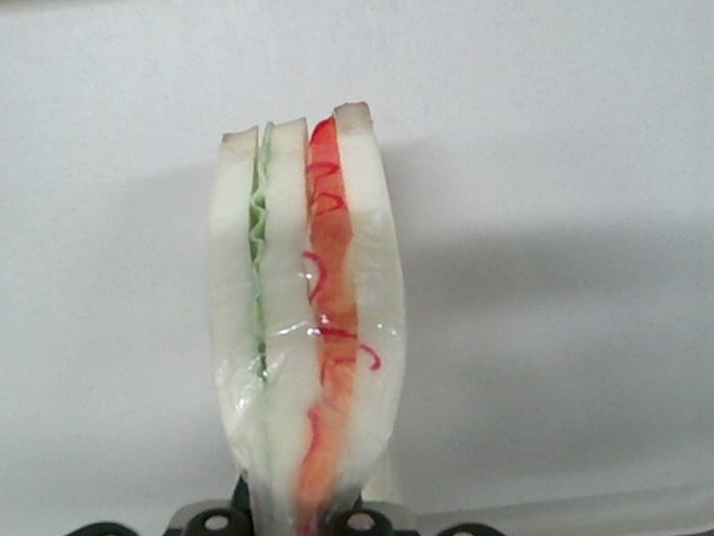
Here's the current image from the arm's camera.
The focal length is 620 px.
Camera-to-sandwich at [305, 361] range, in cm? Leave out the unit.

13.7

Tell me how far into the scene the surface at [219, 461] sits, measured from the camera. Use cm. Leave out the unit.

28.3

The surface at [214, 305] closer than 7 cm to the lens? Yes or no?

No

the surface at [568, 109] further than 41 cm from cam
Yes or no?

No

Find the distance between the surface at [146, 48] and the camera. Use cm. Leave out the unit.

24.6

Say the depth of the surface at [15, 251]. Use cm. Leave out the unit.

26.2

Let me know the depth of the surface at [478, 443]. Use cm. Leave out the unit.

28.4

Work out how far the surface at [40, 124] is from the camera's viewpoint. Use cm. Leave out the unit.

25.1

